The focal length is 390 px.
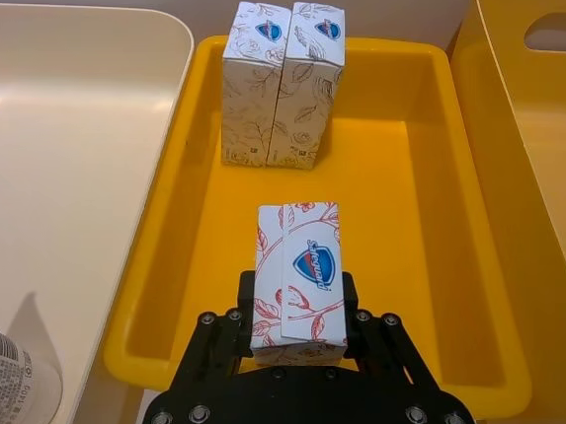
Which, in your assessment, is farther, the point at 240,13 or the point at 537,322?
the point at 240,13

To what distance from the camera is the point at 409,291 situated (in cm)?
25.4

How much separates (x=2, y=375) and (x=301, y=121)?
0.698ft

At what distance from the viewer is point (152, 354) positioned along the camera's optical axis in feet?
0.644

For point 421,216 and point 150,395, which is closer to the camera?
point 150,395

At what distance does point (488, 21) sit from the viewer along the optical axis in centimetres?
27.6

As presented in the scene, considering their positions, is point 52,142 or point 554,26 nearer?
point 554,26

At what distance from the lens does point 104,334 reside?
0.162 m

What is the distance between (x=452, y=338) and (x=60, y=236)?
0.265 m

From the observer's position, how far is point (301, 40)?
8.95 inches

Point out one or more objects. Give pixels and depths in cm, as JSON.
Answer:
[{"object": "white carton", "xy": [301, 257], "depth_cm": 15.1}, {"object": "yellow tray", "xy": [399, 199], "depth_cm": 29.3}]

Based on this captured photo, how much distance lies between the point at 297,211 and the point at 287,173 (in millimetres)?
145

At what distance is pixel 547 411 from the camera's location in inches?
5.96

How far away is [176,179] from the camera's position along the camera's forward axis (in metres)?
0.218

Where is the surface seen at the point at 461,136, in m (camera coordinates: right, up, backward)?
(0.107, 0.046, -0.235)

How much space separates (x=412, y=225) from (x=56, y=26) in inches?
12.54

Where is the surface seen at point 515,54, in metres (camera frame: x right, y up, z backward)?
(0.178, 0.121, -0.299)

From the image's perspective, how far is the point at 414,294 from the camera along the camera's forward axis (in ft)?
0.831
